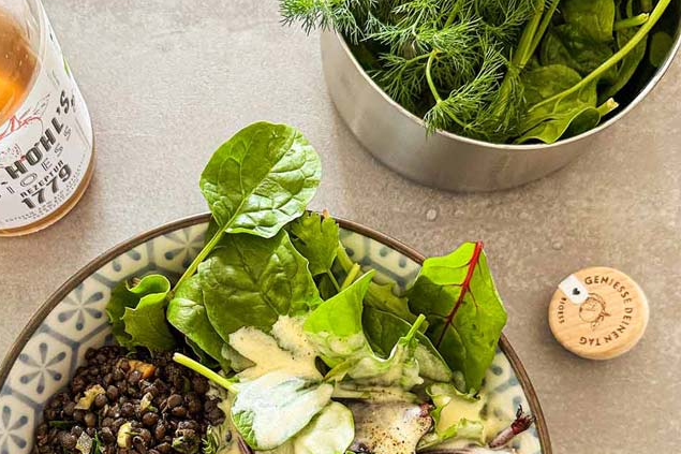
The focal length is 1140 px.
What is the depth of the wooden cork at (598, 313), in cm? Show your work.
Edge pixels: (547, 313), (650, 313)
True span ~ 4.1 cm
Apparent span = 650 - 547 = 103 px
Depth = focal length * true span / apparent span = 1140 * 4.1 / 103 = 45.4 cm
